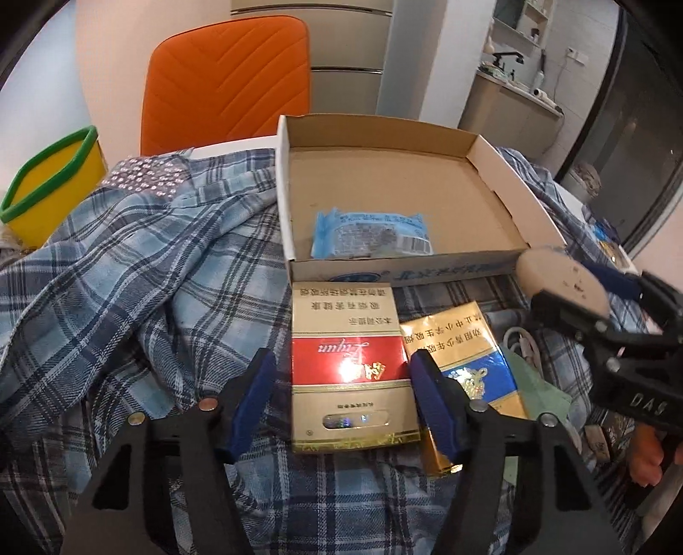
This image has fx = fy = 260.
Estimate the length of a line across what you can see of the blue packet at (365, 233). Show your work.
Actual size ~ 7.2 cm
Edge pixels: (314, 233), (427, 233)
Size in the image = 427 - 314 = 113 px
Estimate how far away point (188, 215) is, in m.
0.18
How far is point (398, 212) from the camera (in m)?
0.21
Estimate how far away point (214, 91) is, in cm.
35.2
